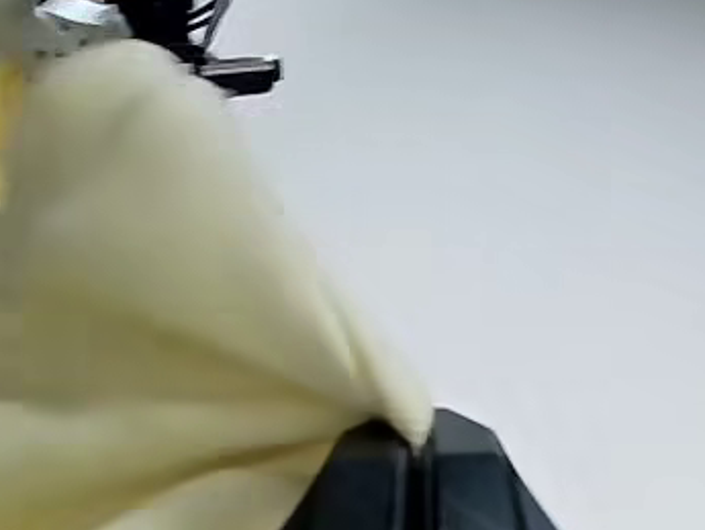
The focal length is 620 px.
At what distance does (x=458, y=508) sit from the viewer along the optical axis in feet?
0.216

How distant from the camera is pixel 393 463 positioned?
2.92 inches

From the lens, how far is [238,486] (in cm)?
10.0

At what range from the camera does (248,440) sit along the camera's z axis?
0.097m

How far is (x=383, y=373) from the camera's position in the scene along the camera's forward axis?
0.083m

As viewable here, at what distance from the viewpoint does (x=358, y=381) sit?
83mm

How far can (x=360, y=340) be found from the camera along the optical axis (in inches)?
3.33

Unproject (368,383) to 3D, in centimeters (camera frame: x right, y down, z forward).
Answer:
(0.2, 1.6, 8.3)

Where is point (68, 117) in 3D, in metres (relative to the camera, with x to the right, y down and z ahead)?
(-0.051, -0.026, 0.119)

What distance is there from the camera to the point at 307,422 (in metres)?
0.092

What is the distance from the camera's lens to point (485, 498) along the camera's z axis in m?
0.067
